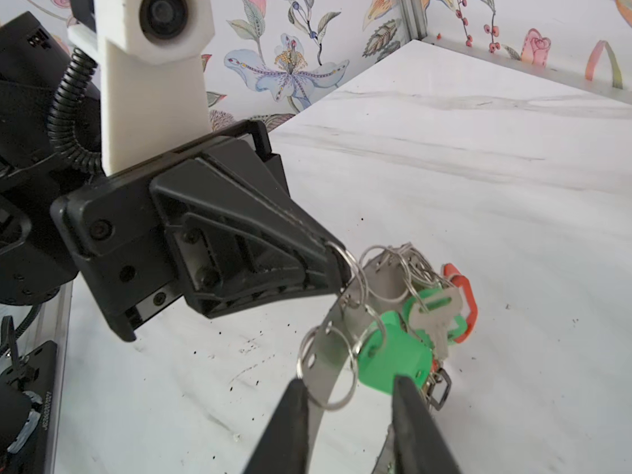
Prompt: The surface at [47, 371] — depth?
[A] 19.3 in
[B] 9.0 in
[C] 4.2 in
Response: [A]

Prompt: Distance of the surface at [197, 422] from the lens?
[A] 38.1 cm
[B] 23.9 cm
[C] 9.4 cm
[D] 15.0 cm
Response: [A]

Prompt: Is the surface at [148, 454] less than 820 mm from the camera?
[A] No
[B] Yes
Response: [B]

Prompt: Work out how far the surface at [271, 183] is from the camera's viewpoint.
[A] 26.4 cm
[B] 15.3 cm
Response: [B]

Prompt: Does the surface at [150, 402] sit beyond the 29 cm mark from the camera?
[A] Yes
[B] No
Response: [A]

